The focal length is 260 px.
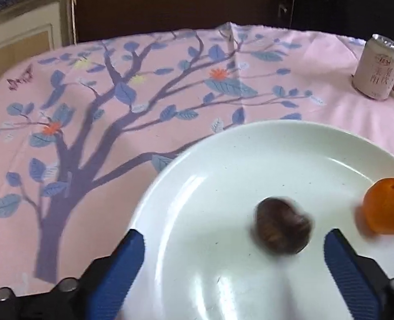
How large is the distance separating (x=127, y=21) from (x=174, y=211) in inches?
37.55

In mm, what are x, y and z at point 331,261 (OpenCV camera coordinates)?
(58, 46, 96)

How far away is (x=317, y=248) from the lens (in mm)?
163

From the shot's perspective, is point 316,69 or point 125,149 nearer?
point 125,149

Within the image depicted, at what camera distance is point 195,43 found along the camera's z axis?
1.277 ft

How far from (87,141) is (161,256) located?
0.156 m

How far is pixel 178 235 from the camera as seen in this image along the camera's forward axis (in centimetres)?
16.6

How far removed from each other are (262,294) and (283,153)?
0.118m

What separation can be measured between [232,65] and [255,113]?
107mm

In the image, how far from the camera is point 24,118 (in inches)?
11.30

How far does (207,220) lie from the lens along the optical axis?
0.581 feet

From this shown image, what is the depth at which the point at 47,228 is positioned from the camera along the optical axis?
184mm

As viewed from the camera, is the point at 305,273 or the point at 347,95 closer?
the point at 305,273

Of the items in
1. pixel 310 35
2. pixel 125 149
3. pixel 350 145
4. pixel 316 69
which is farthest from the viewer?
pixel 310 35

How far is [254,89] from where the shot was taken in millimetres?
310

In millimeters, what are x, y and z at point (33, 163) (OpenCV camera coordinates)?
(-175, 2, 233)

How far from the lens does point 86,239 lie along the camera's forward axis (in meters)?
0.179
